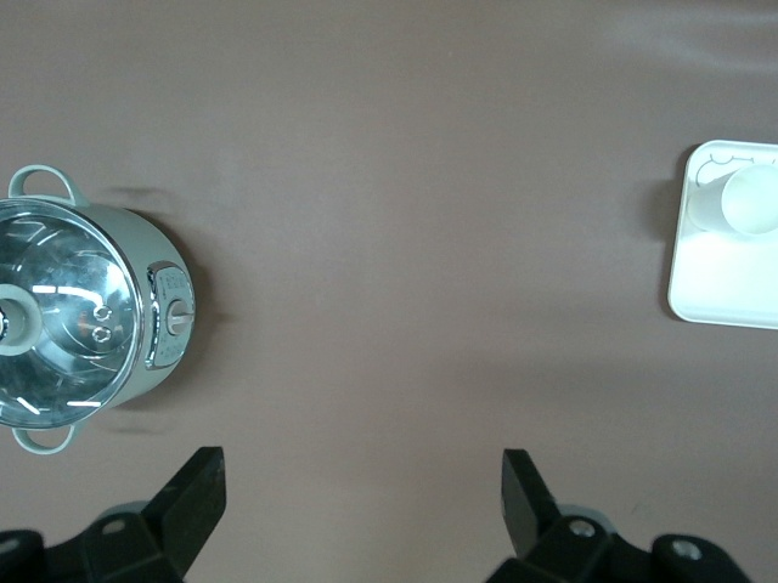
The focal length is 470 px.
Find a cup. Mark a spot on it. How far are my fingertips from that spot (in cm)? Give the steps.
Where the fingertips would meet: at (363, 474), depth ≈ 16.4 cm
Cup: at (750, 201), depth ≈ 50.1 cm
Ahead = object depth − fingertip depth = 50.1 − 16.4 = 33.7 cm
Right of the fingertips ≈ 39.4 cm
Down from the fingertips ≈ -16.5 cm
Distance = √(ahead² + right² + down²) = √(33.7² + 39.4² + (-16.5)²) = 54.4 cm
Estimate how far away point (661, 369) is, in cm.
59.6
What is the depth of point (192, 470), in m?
0.133
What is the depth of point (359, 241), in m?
0.597
